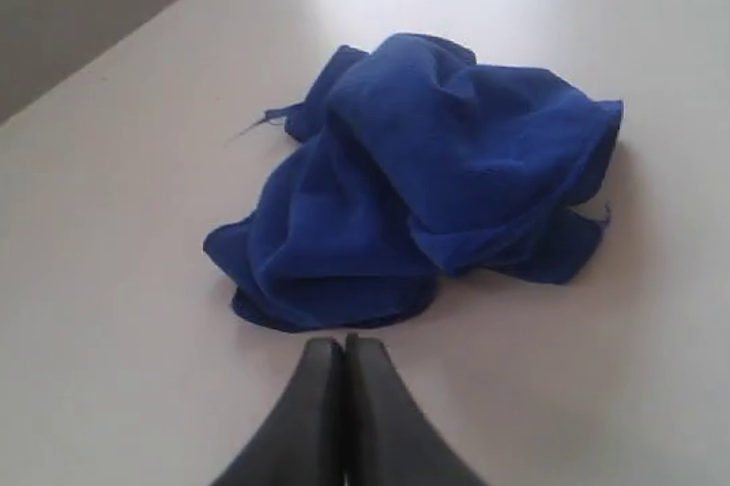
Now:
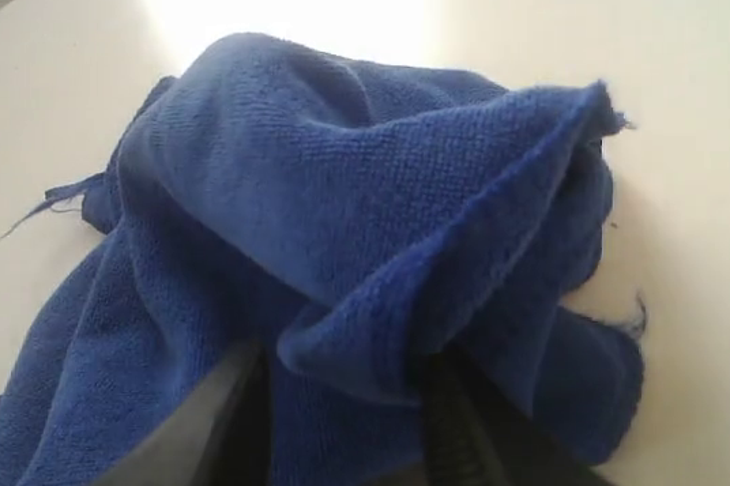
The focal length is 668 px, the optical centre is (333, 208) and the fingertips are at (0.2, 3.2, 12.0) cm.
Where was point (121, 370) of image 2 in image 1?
[325, 209]
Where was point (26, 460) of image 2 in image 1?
[275, 246]
